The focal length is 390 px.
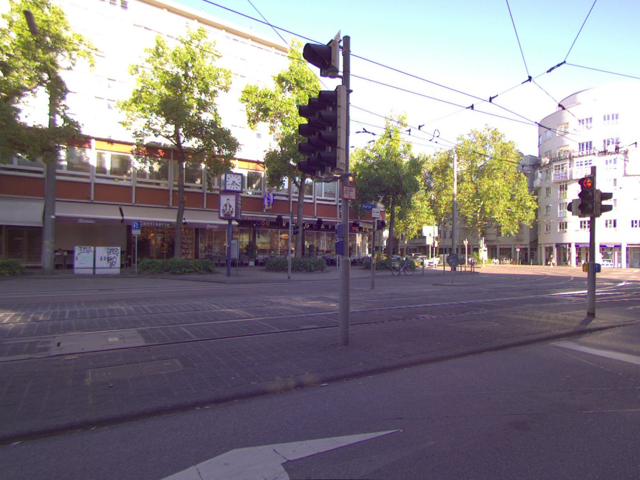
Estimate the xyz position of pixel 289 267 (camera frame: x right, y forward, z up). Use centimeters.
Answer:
(-196, 2550, -173)

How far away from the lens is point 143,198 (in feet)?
86.2

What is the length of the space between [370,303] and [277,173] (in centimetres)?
1801

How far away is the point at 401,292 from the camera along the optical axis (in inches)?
476

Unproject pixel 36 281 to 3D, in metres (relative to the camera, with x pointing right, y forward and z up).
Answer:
(-11.35, 16.29, -1.58)

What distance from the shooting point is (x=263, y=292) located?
466 inches

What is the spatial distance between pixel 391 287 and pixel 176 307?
25.3 feet

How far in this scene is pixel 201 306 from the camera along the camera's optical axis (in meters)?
8.82

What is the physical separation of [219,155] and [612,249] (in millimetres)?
58624

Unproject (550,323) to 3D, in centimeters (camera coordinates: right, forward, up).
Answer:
(434, 721, -150)

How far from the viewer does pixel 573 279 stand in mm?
19096

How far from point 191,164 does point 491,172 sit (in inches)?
2030

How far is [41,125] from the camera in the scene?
18224 mm

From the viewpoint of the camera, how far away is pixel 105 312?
7.85 meters

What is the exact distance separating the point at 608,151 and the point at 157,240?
59086 mm

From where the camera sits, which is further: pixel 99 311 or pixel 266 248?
pixel 266 248

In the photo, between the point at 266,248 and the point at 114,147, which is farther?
the point at 266,248

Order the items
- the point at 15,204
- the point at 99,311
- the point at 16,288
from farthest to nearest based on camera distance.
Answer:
the point at 15,204
the point at 16,288
the point at 99,311

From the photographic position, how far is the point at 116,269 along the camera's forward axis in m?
21.7

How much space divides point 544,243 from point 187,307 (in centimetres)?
7550

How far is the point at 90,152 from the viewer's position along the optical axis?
24.7 metres

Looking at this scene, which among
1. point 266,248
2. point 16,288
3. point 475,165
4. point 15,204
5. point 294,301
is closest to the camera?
point 294,301

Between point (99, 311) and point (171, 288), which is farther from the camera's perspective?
point (171, 288)
